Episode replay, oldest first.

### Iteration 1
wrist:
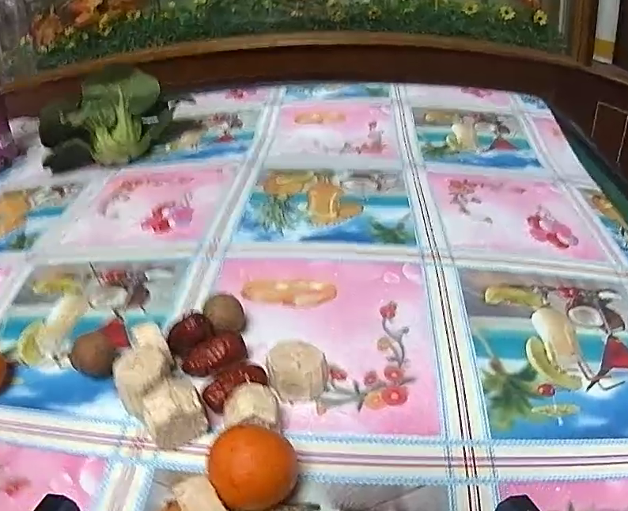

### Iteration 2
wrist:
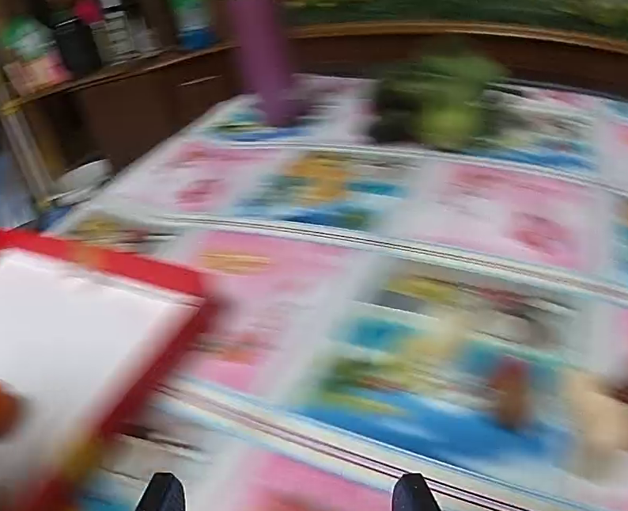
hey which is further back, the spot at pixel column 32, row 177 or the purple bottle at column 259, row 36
Looks like the spot at pixel column 32, row 177.

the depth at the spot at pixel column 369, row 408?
It's about 20.2 cm away.

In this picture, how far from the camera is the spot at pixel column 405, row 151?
Approximately 41.8 cm.

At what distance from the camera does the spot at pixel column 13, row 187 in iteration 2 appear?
Its depth is about 200.4 cm.

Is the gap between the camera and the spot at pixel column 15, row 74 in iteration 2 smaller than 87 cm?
No

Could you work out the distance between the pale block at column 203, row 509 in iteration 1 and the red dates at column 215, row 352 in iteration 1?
They're about 8.1 cm apart.

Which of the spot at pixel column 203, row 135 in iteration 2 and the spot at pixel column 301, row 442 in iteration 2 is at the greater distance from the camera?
The spot at pixel column 203, row 135 in iteration 2 is deeper.

